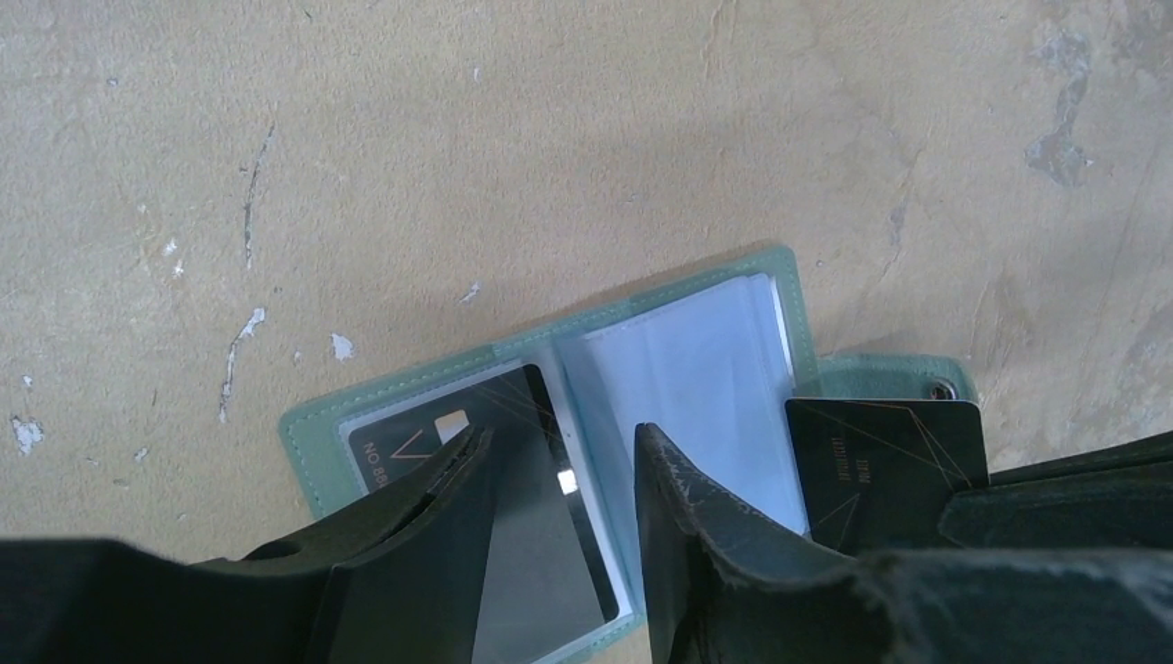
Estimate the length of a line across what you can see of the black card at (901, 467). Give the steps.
Real span: about 5.4 cm
Edges: (800, 479), (986, 458)
Apparent span = sqrt((986 - 800)^2 + (479 - 458)^2) = 187 px
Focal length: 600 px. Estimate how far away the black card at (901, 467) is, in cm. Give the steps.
Depth = focal length * real span / apparent span = 600 * 5.4 / 187 = 17.3 cm
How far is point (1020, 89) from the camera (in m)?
0.221
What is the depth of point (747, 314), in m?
0.179
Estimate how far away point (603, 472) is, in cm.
17.6
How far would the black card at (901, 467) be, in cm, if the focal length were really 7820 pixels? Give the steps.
Depth = focal length * real span / apparent span = 7820 * 5.4 / 187 = 225.8 cm
